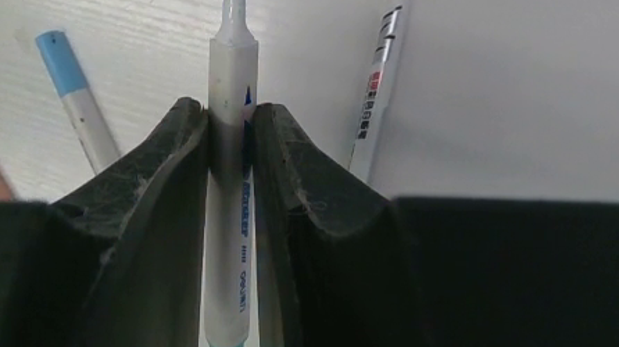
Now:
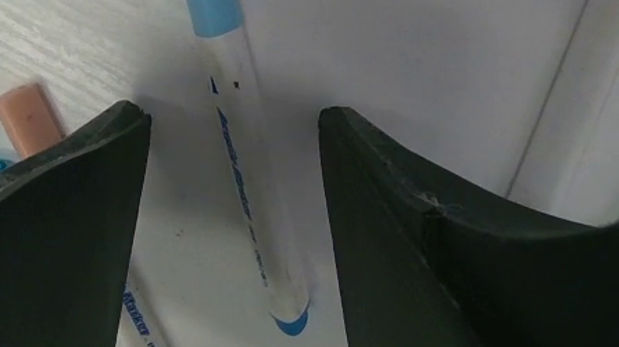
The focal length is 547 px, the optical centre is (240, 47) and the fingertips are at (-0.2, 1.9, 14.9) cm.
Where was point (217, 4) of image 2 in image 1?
[64, 77]
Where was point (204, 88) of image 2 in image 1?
[72, 129]
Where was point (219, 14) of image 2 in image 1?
[67, 82]
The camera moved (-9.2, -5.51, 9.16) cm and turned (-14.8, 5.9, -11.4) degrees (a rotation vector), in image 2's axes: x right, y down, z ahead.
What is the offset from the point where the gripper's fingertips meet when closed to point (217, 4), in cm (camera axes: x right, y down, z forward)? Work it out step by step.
Same point in image 1: (64, 77)
Lens distortion: small
With the camera's turn undone = (64, 77) rotated by (14.8, -5.9, 11.4) degrees = (5, -111)
Disparity in x = 5 − 217 = -212 px
Pixels from centre = 5 − 240 = -235 px
Depth = (focal length × move right − pixels from centre × move ahead) / disparity = (547 × (-9.2) − (-235) × 9.16) / (-212) = (-5032.4 − (-2152.6)) / (-212) = -2879.8 / (-212) = 13.6 cm
Right of the camera = (x − centre x) × depth / focal length = (217 − 240) × 13.6 / 547 = -0.6 cm
Down from the camera = (y − centre y) × depth / focal length = (4 − 47) × 13.6 / 547 = -1.1 cm
Offset = (right, down, depth) − fingertips = (-0.6, -1.1, 13.6) − (-0.2, 1.9, 14.9) = (-0.4, -3.0, -1.3) cm
Is that point where the fingertips would close? no
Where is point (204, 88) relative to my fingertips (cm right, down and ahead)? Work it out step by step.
Same point in image 1: (72, 129)
Lens distortion: small
With the camera's turn undone = (72, 129) rotated by (14.8, -5.9, 11.4) degrees = (8, -54)
Disparity in x = 8 − 204 = -196 px
Pixels from centre = 8 − 240 = -232 px
Depth = (focal length × move right − pixels from centre × move ahead) / disparity = (547 × (-9.2) − (-232) × 9.16) / (-196) = (-5032.4 − (-2125.12)) / (-196) = -2907.28 / (-196) = 14.8 cm
Right of the camera = (x − centre x) × depth / focal length = (204 − 240) × 14.8 / 547 = -1.0 cm
Down from the camera = (y − centre y) × depth / focal length = (88 − 47) × 14.8 / 547 = 1.1 cm
Offset = (right, down, depth) − fingertips = (-1.0, 1.1, 14.8) − (-0.2, 1.9, 14.9) = (-0.8, -0.8, -0.1) cm
Is that point where the fingertips would close? yes
